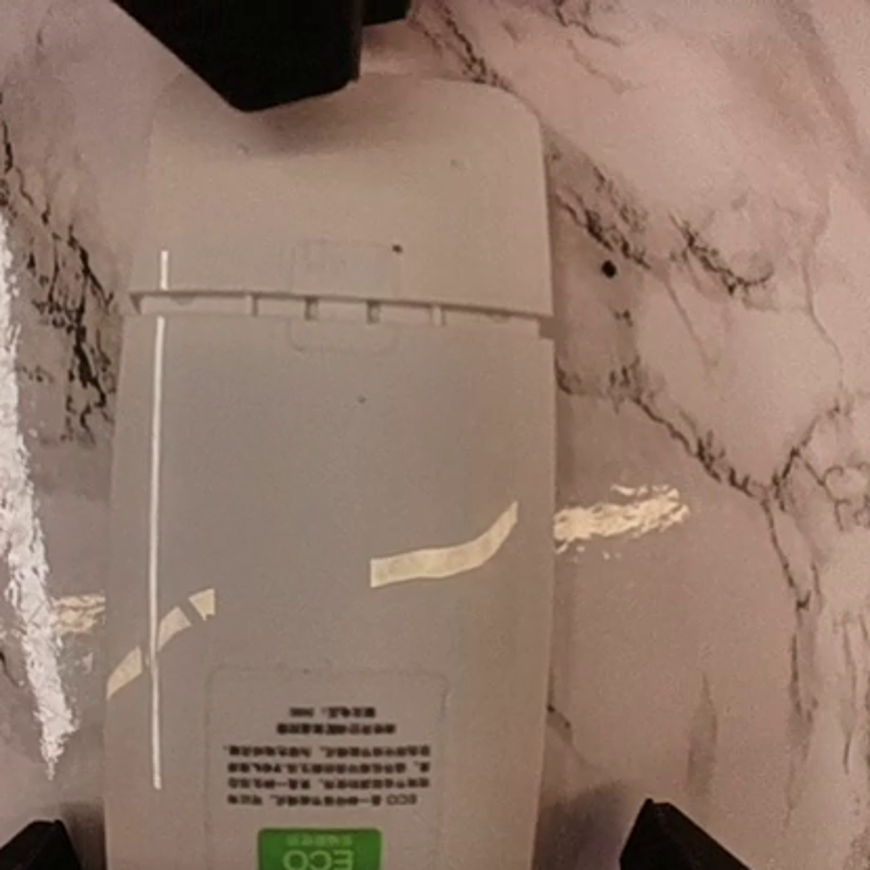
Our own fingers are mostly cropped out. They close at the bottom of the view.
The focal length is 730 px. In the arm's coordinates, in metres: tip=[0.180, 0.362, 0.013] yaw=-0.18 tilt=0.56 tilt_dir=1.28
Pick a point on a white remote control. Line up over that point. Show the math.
White remote control: pixel (334, 567)
Going straight down, the gripper lands at: (355, 859)
Error right in the image ≈ -0.003 m
Error up in the image ≈ 0.042 m
Image right, in the arm's axes = (cos(yaw), sin(yaw)) = (cos(-0.18), sin(-0.18)) = (0.984, -0.179)
Image up, in the arm's axes = (-sin(yaw), cos(yaw)) = (0.179, 0.984)
Move = error right × image right + error up × image up = -0.003 × (0.984, -0.179) + 0.042 × (0.179, 0.984) = (0.005, 0.042) m
Target = tip + move = (0.180, 0.362) + (0.005, 0.042) = (0.185, 0.404) m
Distance to move = √(0.005² + 0.042²) = 0.042 m
Already lined up (within 0.02 m)? 0.042 ≥ 0.02, so no
